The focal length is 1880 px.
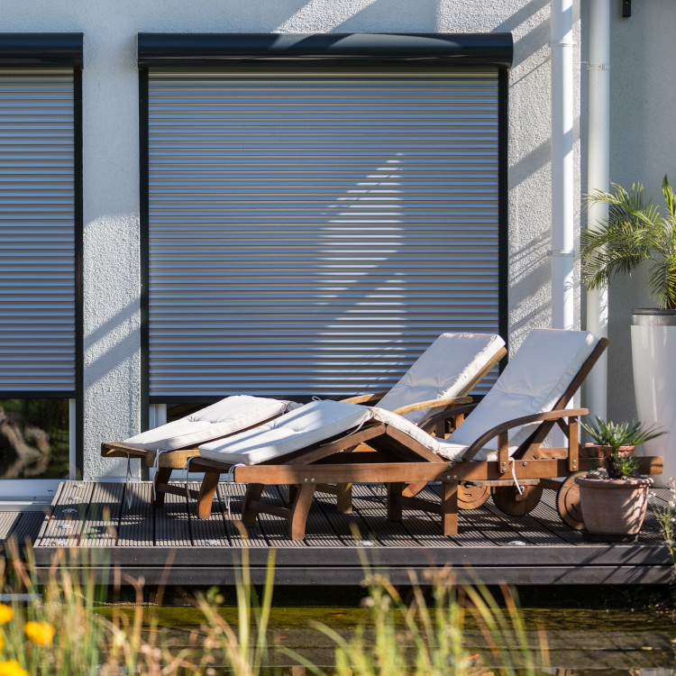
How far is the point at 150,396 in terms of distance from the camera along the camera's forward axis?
42.0 ft

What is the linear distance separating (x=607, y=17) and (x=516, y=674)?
8.18m

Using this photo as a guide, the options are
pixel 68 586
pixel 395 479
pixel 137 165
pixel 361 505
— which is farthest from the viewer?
pixel 137 165

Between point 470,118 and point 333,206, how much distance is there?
114 cm

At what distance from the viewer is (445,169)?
13.1 m

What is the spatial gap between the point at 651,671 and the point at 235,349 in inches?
256

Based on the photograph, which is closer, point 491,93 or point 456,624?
point 456,624

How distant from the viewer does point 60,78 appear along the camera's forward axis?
41.8ft

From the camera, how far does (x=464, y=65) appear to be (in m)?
12.9

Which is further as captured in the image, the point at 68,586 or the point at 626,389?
the point at 626,389

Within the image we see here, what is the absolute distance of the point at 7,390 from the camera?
12719 mm

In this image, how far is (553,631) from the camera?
775 cm

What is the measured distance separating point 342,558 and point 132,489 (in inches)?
137

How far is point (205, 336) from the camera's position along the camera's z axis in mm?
12867

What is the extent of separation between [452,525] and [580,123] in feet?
18.3

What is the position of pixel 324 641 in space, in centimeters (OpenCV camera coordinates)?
(-6, 121, 748)

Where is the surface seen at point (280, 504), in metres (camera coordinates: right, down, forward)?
(-0.33, 0.95, 10.78)

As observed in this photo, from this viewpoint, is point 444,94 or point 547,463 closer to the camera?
point 547,463

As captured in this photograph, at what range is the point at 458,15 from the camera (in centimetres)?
1295

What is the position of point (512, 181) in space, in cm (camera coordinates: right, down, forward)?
(121, -108, 1304)

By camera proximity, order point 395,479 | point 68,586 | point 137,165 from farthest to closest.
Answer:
point 137,165 → point 395,479 → point 68,586

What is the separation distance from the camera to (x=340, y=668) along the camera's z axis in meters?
3.20

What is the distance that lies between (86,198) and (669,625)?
6.08m
